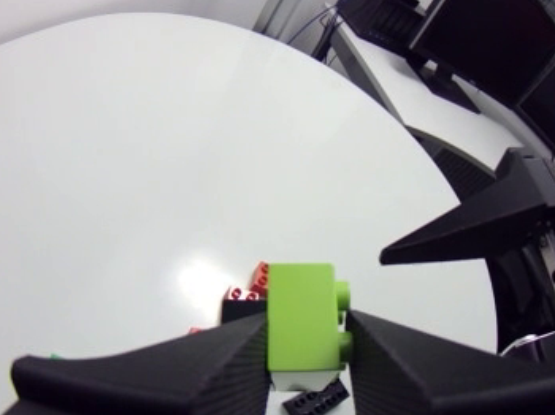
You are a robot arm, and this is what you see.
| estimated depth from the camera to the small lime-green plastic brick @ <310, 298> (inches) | 4.3 |
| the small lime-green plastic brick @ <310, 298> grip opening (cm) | 2.1 |
